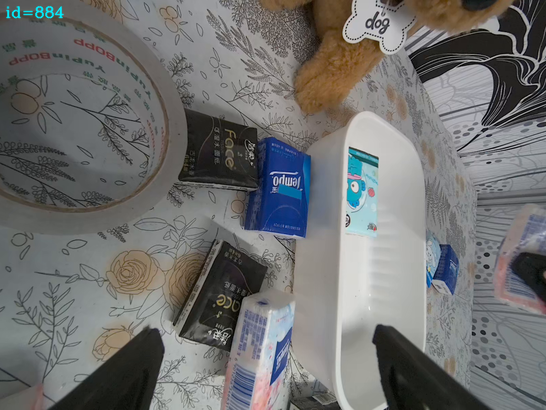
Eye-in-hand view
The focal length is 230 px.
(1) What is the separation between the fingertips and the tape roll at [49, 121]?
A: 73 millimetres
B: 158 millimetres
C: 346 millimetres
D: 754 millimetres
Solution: B
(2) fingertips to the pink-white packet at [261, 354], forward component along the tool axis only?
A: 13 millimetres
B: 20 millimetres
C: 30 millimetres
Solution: C
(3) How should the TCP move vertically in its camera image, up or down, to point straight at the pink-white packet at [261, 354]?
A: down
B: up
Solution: A
